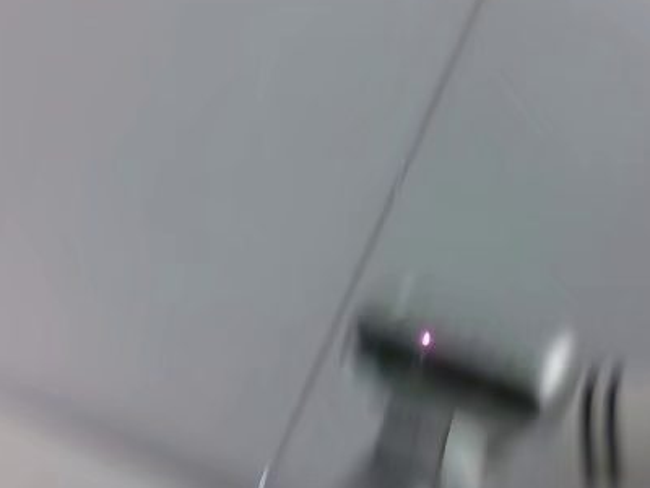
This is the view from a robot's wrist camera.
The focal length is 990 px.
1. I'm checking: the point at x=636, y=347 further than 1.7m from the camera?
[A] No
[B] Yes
A
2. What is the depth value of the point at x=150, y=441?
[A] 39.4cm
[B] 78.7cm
B
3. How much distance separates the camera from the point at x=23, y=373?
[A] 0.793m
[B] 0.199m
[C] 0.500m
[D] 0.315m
A
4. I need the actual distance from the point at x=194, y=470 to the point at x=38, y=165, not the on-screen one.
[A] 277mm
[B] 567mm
A
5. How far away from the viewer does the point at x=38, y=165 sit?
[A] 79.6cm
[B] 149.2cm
A
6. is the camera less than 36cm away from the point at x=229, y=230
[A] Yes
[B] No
B
